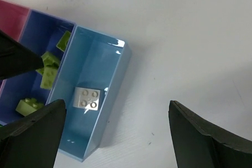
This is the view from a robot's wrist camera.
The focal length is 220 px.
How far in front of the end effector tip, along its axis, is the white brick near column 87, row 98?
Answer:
4.3 in
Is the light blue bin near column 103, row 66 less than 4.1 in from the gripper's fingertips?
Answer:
no
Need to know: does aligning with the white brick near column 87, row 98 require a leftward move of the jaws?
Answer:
yes
